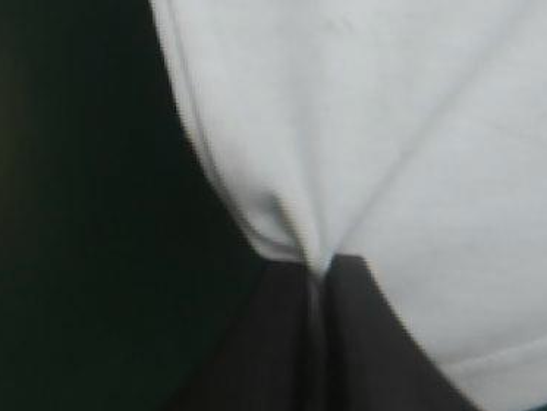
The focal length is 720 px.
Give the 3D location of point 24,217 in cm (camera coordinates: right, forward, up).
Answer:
(-7.0, 21.3, -0.3)

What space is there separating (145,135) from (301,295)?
116 mm

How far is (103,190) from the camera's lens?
0.693 feet

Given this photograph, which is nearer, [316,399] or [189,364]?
[316,399]

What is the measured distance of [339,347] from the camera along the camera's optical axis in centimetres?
9.1

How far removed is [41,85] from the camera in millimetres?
202

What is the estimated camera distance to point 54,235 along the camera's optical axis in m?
0.214

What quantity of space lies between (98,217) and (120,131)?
0.026 metres

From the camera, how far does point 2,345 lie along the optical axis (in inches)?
8.75

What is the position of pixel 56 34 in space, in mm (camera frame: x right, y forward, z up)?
(-59, 198, 47)

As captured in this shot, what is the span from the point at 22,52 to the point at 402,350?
15.1 cm

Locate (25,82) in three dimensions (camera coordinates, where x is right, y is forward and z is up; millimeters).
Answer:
(-68, 202, 34)

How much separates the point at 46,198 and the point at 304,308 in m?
0.131

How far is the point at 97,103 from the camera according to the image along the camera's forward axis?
204mm

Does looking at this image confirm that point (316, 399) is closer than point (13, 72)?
Yes

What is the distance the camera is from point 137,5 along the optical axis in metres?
0.196

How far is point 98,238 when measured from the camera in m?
0.215

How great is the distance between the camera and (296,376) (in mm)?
93
